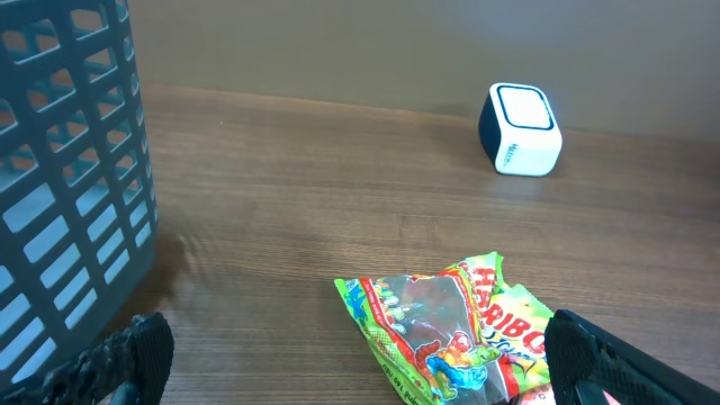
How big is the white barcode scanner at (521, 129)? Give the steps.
Actual size ~ 10.7 cm
Edge pixels: (479, 129), (559, 129)
Size in the image = 559 - 479 = 80 px
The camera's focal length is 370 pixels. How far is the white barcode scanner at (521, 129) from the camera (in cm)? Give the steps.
Depth = focal length * actual size / size in the image = 370 * 10.7 / 80 = 49.5 cm
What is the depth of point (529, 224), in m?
0.433
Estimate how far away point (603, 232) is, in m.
0.439
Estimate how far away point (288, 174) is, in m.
0.451
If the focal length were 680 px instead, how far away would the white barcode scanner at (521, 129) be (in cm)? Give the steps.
Depth = focal length * actual size / size in the image = 680 * 10.7 / 80 = 90.9 cm
